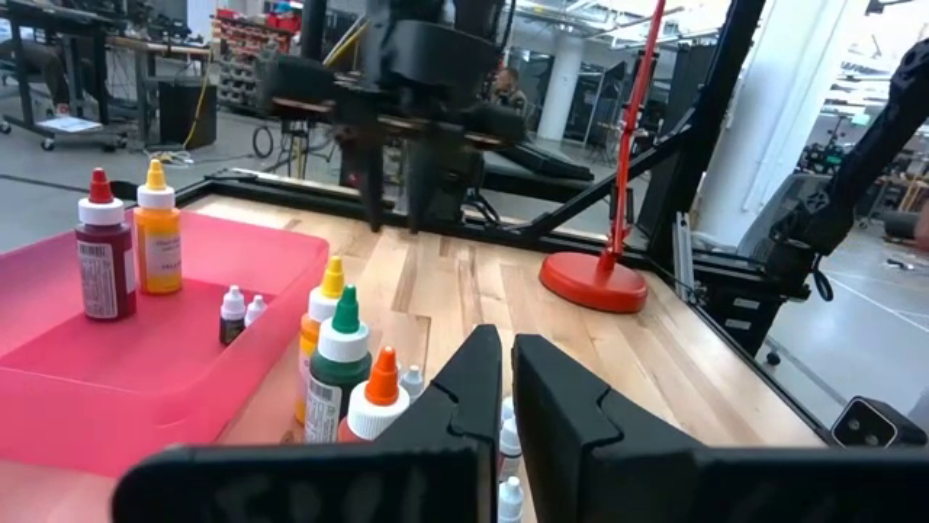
the bottle at <102, 231> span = 0.124 m
